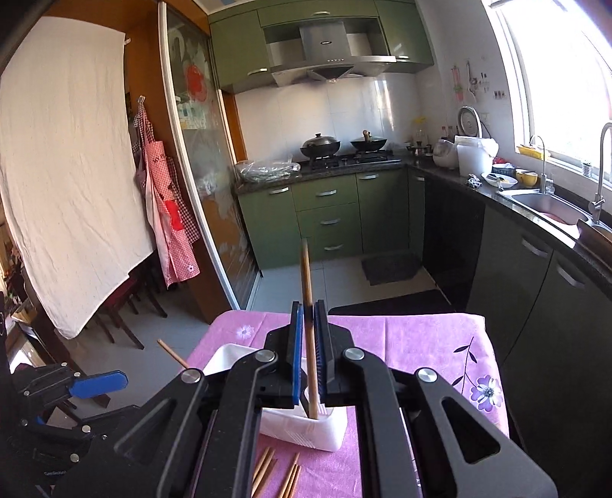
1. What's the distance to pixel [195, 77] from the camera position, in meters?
1.091 meters
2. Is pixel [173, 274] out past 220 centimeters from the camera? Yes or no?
no
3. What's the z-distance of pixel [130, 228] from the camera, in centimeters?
94.1 centimeters
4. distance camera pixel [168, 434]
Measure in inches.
1.6 inches
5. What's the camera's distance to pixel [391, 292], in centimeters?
154.9 centimeters
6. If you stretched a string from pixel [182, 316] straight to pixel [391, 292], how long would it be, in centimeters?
162.1 centimeters
